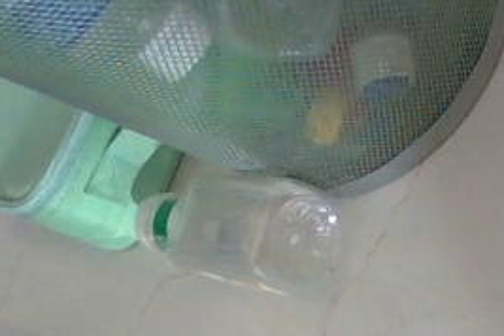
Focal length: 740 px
* **the bottle at pixel (250, 231) physical width:** 5.8 cm
* **lens-to-bottle at pixel (250, 231) distance:** 38.9 cm
